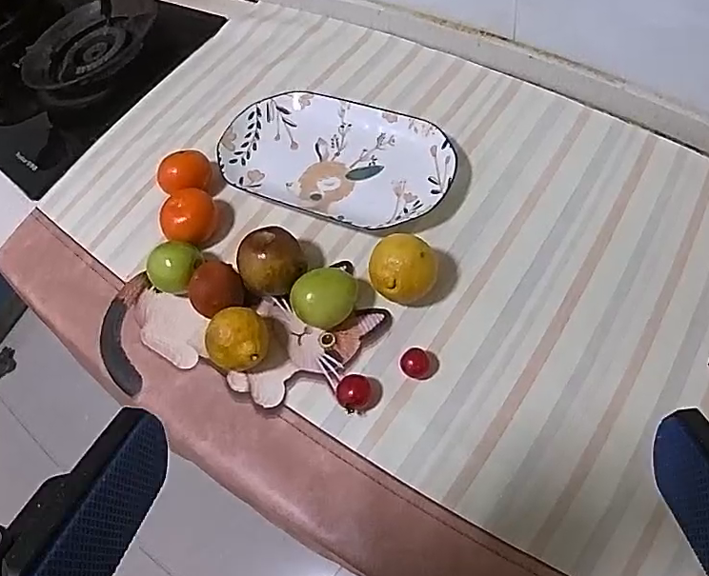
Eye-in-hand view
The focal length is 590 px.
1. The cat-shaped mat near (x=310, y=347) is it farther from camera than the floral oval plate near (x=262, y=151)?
no
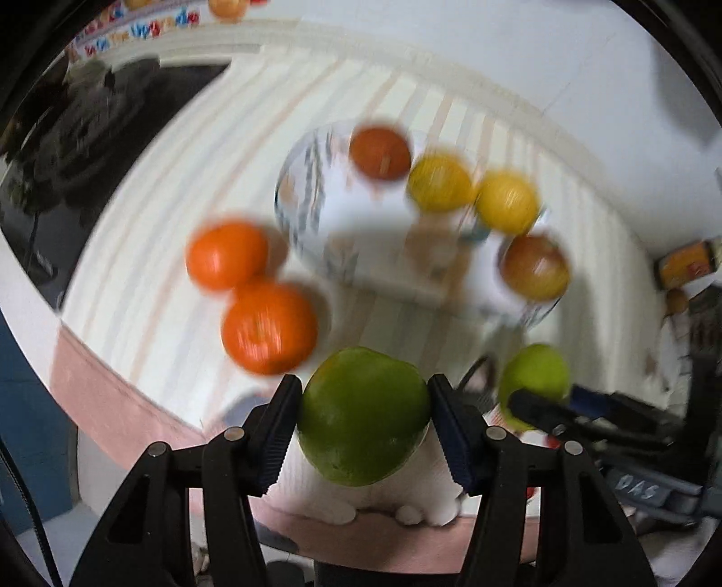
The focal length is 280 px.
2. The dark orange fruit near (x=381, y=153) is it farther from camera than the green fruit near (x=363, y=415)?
yes
